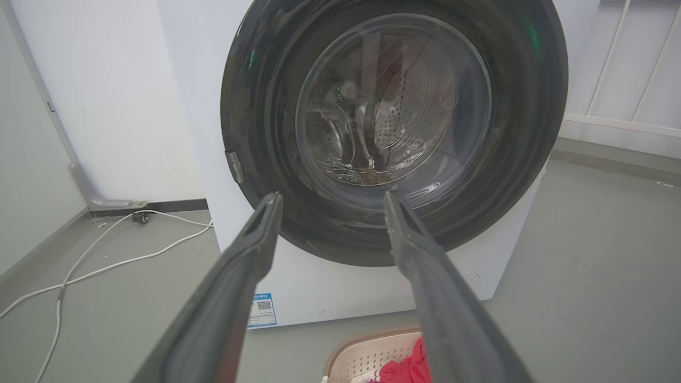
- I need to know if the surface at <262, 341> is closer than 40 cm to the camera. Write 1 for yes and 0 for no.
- 0
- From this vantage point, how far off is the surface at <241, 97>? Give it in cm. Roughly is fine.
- Its depth is about 33 cm.
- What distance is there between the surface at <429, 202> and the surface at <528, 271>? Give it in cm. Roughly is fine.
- I get 52 cm.
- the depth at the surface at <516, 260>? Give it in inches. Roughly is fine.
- Maybe 31 in.
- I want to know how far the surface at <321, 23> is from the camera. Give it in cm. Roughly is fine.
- Maybe 32 cm.
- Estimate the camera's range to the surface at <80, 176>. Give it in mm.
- It's roughly 993 mm from the lens.
